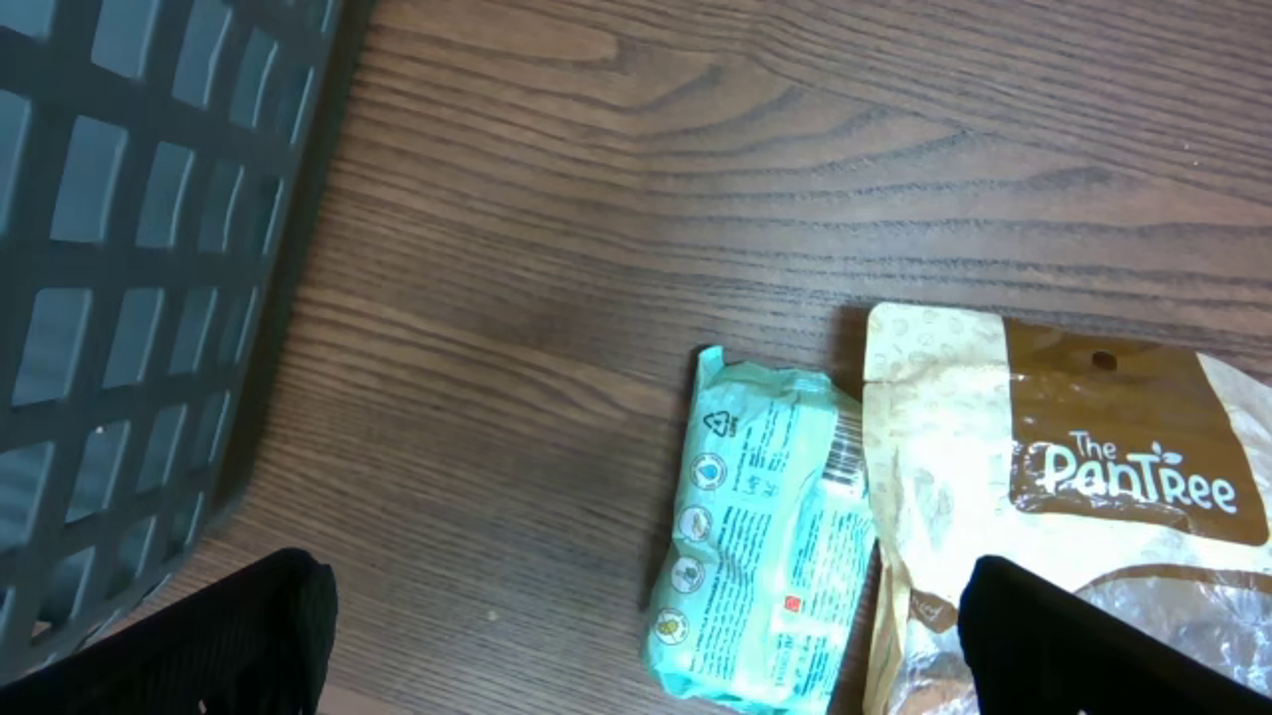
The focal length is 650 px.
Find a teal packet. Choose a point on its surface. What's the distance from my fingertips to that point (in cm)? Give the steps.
Where the fingertips would meet: at (632, 587), depth ≈ 9.5 cm
Teal packet: at (758, 588), depth ≈ 22.6 cm
Forward = object depth − fingertip depth = 22.6 − 9.5 = 13.1 cm
Right of the fingertips ≈ 4.3 cm
Down from the fingertips ≈ 4.7 cm
Distance = √(forward² + right² + down²) = √(13.1² + 4.3² + 4.7²) = 14.6 cm
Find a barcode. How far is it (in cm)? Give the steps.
Pixel: (841, 473)
Edges: (843, 410), (843, 483)
Span in pixels = 483 − 410 = 73 px
Actual span ≈ 2.6 cm
Depth = focal length × actual span ÷ span in pixels = 650 × 2.6 ÷ 73 = 23.2 cm
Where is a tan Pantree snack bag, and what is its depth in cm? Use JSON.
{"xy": [1070, 447], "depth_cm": 19.3}
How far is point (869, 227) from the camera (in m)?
0.240
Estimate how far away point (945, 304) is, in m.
0.241
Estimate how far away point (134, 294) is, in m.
0.156
